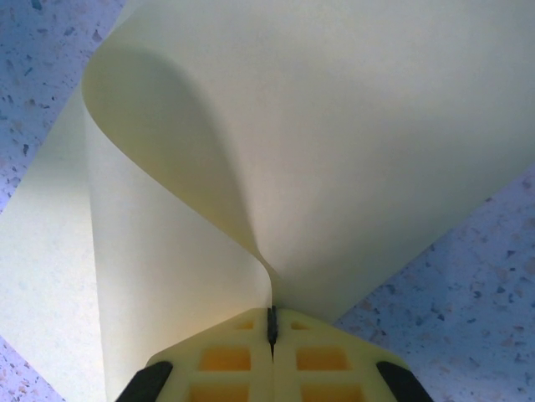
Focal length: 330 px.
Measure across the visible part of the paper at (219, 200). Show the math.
Actual size ≈ 13.9 cm
Endpoints: (12, 200), (483, 200)
Apparent size = 483 - 12 = 471 px
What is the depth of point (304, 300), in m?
0.091
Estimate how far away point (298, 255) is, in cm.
8.9
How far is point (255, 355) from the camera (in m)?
0.066
